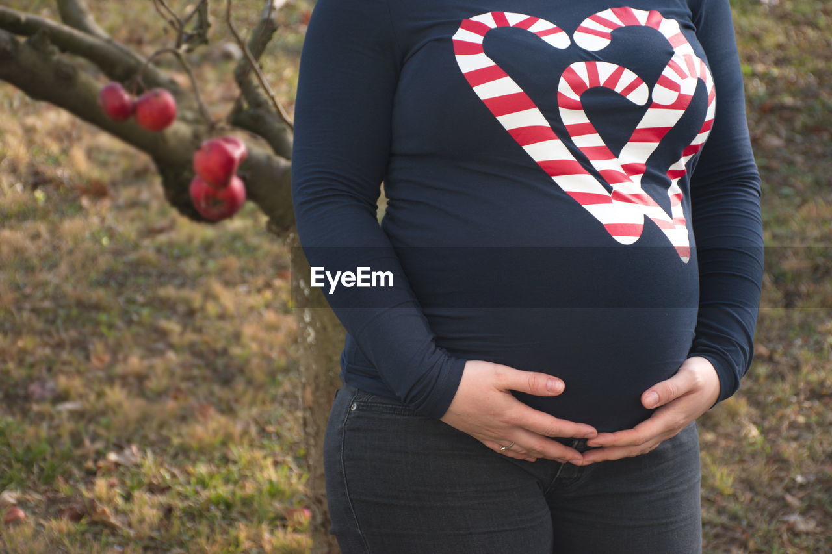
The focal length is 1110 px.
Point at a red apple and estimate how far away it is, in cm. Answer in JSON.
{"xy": [217, 198], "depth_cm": 138.7}
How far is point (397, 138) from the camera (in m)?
0.90
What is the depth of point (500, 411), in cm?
85.4
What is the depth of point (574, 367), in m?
0.89
